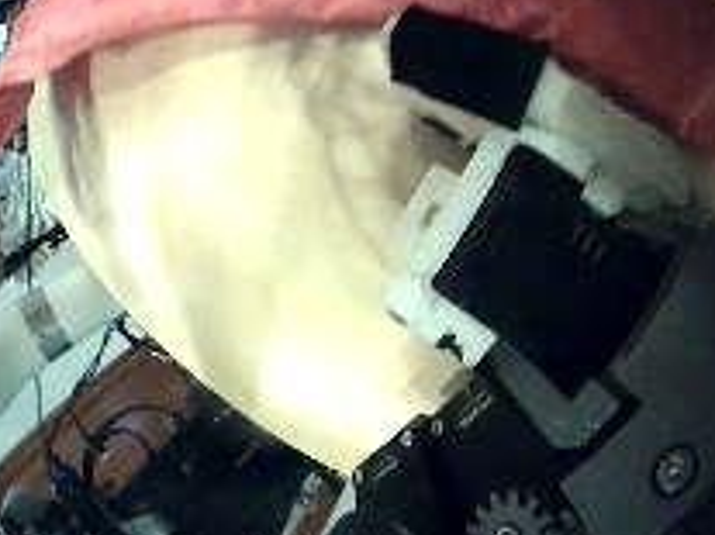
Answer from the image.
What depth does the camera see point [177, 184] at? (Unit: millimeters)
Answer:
I'd estimate 97 millimeters.
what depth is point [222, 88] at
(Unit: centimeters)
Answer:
The camera is 6.7 centimeters from point [222, 88].
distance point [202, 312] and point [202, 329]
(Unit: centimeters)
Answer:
Roughly 2.0 centimeters.
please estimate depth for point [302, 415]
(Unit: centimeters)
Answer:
I'd estimate 15.3 centimeters.
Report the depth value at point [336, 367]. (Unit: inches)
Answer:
Close to 4.4 inches.
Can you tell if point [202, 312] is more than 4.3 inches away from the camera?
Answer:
yes
